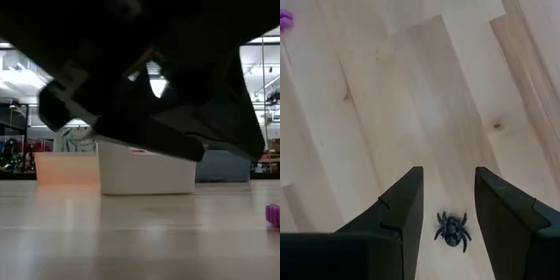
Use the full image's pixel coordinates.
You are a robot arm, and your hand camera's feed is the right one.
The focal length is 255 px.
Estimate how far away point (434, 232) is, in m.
0.197
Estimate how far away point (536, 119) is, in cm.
18.1
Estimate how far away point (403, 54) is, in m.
0.194
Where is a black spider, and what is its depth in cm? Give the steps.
Pixel: (452, 229)
Endpoints: (437, 229), (469, 233)
Apparent size = √((469 − 437)² + (233 − 229)²) = 32 px
Real size ≈ 2.4 cm
Depth = focal length × real size ÷ apparent size = 255 × 2.4 ÷ 32 = 19.1 cm
